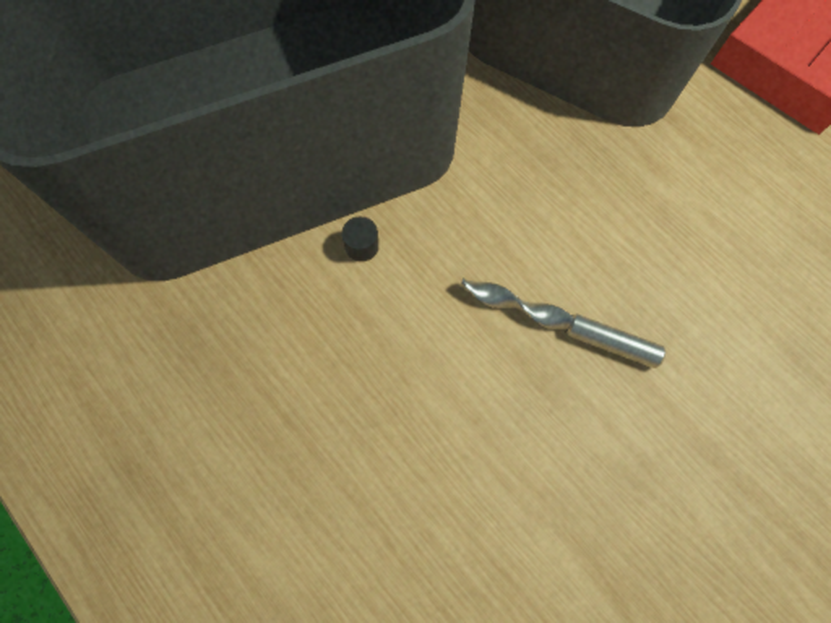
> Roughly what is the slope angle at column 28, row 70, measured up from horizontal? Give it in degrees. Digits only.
90
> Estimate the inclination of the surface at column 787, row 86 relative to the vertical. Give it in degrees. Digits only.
0
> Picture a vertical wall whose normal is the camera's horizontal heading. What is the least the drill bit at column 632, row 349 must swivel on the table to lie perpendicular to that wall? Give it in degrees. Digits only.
71
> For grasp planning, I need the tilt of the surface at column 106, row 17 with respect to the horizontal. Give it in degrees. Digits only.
90
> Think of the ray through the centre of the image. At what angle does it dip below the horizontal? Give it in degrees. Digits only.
72
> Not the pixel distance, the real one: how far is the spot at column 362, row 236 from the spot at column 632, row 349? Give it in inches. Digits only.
5
